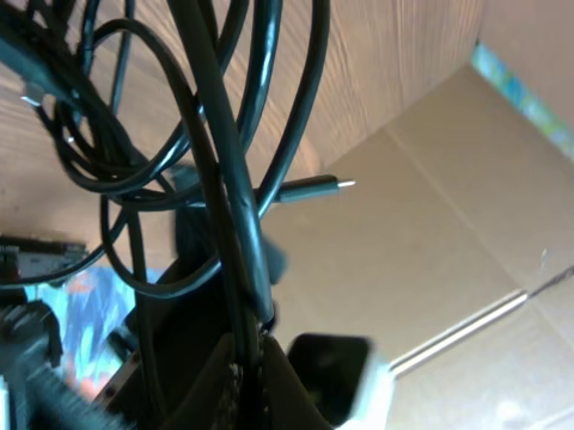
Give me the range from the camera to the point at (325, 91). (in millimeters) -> I'd estimate 620 mm.
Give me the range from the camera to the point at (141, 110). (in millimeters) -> I'd estimate 423 mm.
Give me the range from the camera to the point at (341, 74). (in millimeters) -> I'd estimate 602 mm.
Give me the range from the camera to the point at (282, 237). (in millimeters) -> I'd estimate 924 mm.
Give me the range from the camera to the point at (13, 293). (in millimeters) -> I'd estimate 421 mm.
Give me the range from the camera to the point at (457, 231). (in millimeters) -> I'd estimate 819 mm.
